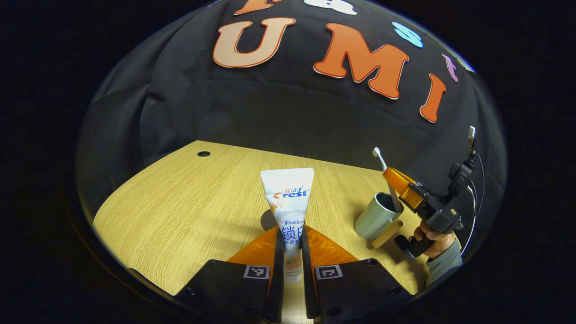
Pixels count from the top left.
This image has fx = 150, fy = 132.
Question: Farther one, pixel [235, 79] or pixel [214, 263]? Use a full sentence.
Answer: Comparing pixel [214, 263] and pixel [235, 79], the more distant object is pixel [235, 79].

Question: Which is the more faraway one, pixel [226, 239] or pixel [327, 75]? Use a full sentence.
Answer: Of pixel [226, 239] and pixel [327, 75], the one with the larger depth is pixel [327, 75].

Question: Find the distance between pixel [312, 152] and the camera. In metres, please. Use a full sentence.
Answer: The z-distance from the camera to pixel [312, 152] is 0.623 meters.

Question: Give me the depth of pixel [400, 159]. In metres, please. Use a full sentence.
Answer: In this image, the depth of pixel [400, 159] is roughly 0.592 meters.

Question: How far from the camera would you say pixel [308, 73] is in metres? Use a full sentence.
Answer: Pixel [308, 73] has a depth from the camera of 0.411 meters.

